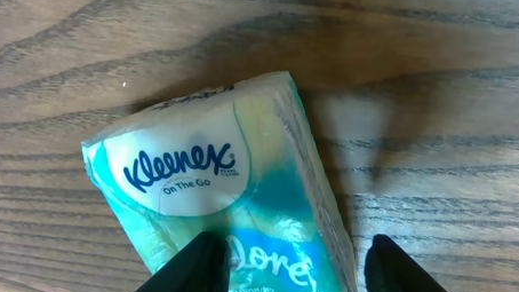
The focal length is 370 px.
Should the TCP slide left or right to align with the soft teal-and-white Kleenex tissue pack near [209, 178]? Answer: left
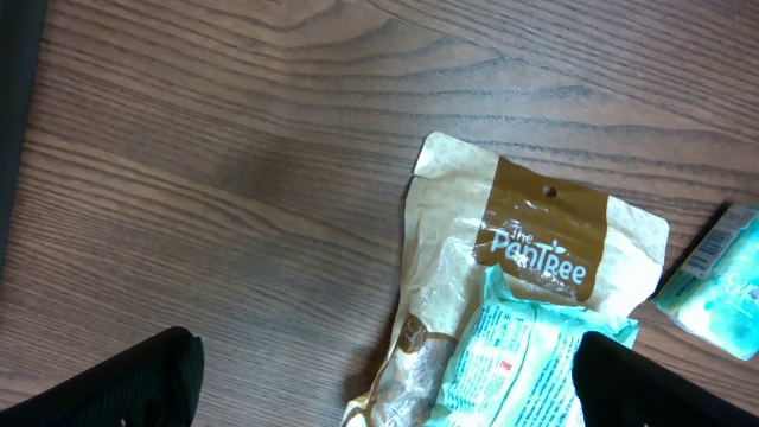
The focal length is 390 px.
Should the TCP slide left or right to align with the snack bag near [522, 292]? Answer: right
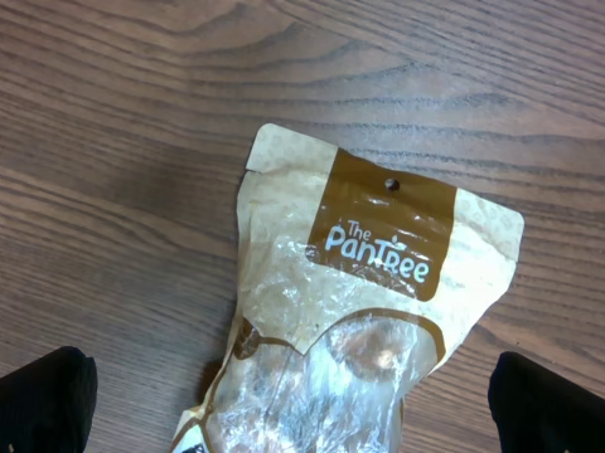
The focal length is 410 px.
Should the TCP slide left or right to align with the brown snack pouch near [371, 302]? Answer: right
